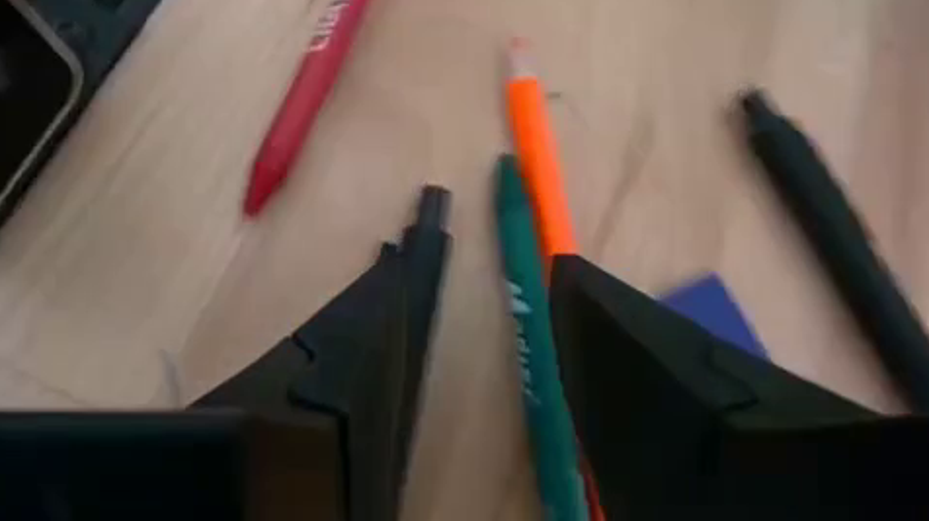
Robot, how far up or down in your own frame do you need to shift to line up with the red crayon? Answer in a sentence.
Nudge it 3.2 centimetres up.

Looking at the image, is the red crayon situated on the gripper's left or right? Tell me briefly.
Looks like left.

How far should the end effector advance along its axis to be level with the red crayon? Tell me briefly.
About 4.1 centimetres.

